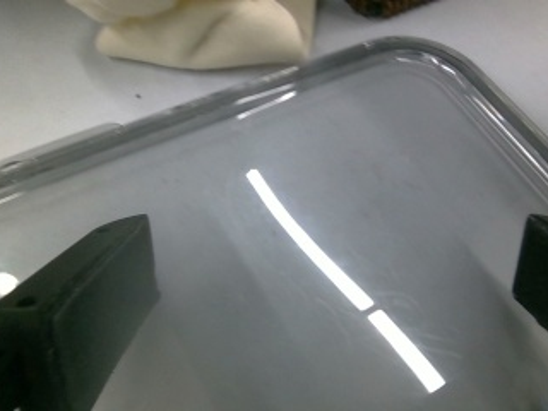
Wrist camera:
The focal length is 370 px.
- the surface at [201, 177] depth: 123 millimetres
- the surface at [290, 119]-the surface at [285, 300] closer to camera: the surface at [285, 300]
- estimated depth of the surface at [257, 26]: 132 millimetres
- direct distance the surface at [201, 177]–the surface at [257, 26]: 58 millimetres
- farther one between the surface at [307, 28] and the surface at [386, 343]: the surface at [307, 28]
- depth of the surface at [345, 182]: 118 millimetres
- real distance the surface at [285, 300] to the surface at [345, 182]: 42 millimetres
